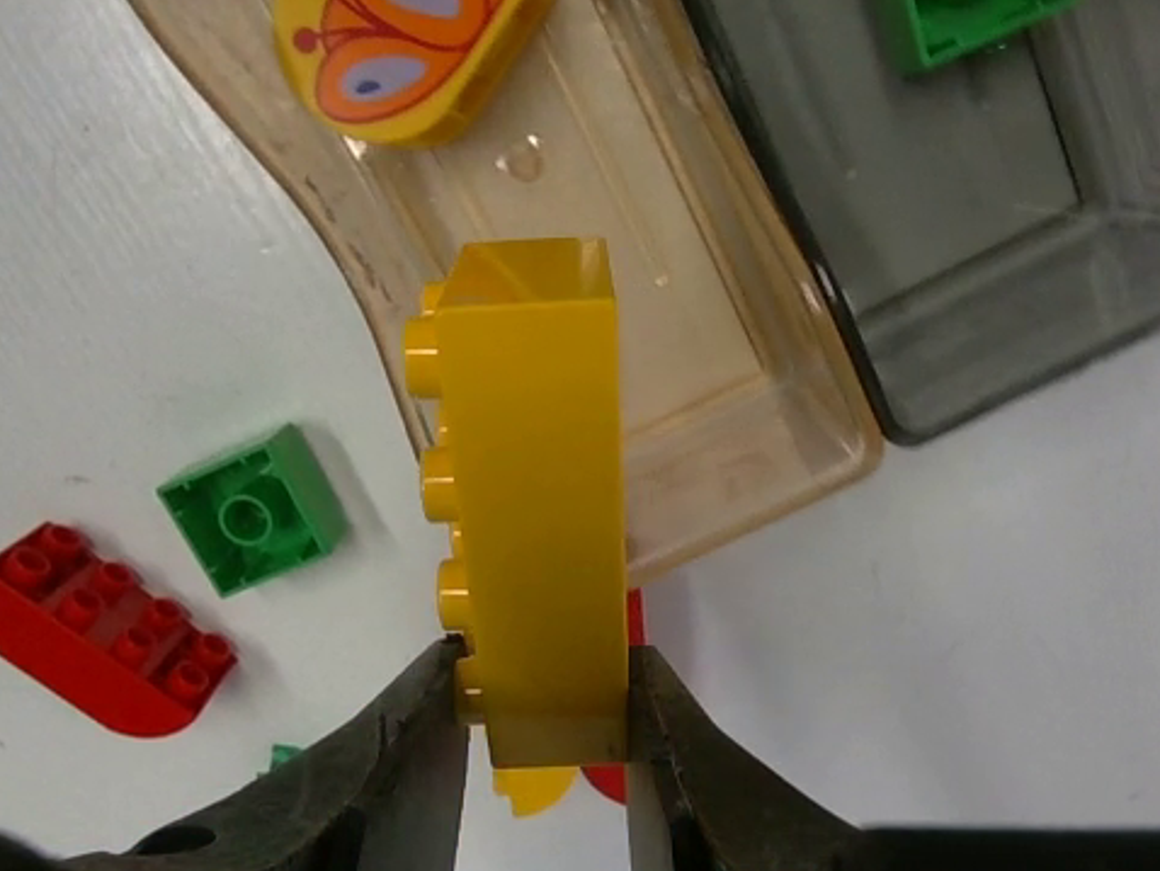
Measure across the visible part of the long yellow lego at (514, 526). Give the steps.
True size ≈ 2.1 cm
Edge pixels: (450, 529), (624, 522)
Apparent size = √((624 − 450)² + (529 − 522)²) = 174 px
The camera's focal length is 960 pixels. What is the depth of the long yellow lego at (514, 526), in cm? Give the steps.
Depth = focal length × true size / apparent size = 960 × 2.1 / 174 = 11.6 cm
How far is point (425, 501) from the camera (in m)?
0.115
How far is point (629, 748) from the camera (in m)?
0.109
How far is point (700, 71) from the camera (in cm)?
17.5
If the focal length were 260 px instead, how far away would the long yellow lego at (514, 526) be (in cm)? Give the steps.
Depth = focal length × true size / apparent size = 260 × 2.1 / 174 = 3.1 cm
